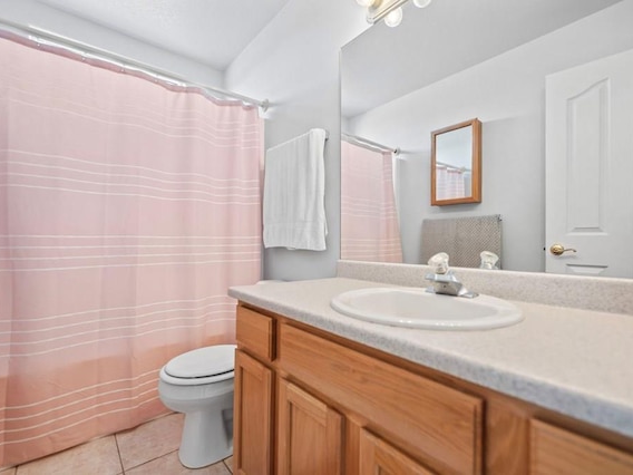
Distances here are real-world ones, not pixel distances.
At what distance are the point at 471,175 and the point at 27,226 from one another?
1895mm

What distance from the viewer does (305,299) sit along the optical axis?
0.95 meters

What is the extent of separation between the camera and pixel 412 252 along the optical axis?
1.23m

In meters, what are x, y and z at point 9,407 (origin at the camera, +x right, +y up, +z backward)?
(-1.36, -0.75, -1.41)

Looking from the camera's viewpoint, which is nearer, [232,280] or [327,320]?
[327,320]

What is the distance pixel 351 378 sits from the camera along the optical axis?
69cm

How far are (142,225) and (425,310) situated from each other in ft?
5.05

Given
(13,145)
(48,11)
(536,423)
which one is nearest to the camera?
(536,423)

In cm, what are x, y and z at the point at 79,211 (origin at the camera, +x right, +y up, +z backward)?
(-117, 13, -156)

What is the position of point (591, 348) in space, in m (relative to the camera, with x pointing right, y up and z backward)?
(0.48, -0.19, -0.50)

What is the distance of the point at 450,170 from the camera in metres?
1.11

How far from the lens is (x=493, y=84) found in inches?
39.0

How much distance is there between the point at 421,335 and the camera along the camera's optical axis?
0.58 metres

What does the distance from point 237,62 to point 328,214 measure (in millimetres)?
1524

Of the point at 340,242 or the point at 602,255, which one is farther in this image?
the point at 340,242

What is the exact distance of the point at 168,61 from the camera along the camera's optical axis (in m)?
2.28

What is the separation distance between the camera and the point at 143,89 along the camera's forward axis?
5.66ft

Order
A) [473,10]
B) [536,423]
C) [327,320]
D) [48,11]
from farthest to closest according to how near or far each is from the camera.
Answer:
1. [48,11]
2. [473,10]
3. [327,320]
4. [536,423]

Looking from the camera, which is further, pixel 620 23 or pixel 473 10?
pixel 473 10

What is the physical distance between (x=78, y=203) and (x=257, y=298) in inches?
46.7

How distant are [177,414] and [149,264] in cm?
89

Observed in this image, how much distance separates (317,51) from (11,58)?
54.9 inches

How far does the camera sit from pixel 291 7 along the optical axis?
5.82 ft
